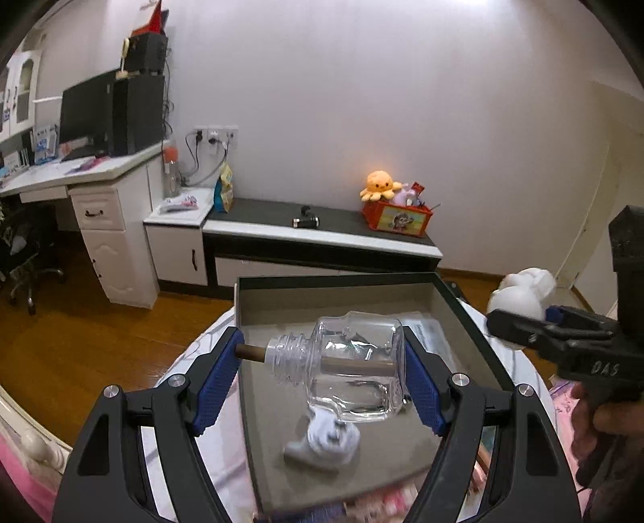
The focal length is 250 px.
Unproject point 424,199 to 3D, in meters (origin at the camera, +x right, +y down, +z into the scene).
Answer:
(0.657, -0.401, 1.384)

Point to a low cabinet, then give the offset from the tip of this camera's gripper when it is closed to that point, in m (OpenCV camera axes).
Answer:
(322, 237), offset (0.026, -0.156, 0.960)

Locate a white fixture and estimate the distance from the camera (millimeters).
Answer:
(326, 439), 146 millimeters

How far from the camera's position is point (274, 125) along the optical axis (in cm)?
108.5

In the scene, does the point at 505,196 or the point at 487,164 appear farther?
the point at 505,196

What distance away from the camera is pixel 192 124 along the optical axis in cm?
101.6

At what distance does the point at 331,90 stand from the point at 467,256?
1513 millimetres

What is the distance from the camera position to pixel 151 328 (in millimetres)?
977

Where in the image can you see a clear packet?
[427, 334]

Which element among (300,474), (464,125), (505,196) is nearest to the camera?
(300,474)

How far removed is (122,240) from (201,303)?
52.7 cm

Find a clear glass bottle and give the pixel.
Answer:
(354, 374)

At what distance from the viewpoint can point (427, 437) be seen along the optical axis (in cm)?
19.2

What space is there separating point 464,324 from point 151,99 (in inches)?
53.17

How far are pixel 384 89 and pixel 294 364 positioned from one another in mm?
1331

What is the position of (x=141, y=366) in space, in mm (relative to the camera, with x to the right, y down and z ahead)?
(-760, 438, 812)

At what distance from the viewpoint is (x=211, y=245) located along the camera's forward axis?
1051 mm

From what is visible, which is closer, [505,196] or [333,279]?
[333,279]

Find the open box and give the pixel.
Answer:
(471, 318)

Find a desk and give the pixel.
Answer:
[127, 165]

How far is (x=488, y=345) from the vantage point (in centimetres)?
23.8

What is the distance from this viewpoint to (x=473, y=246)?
1628 mm

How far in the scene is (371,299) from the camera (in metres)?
0.33
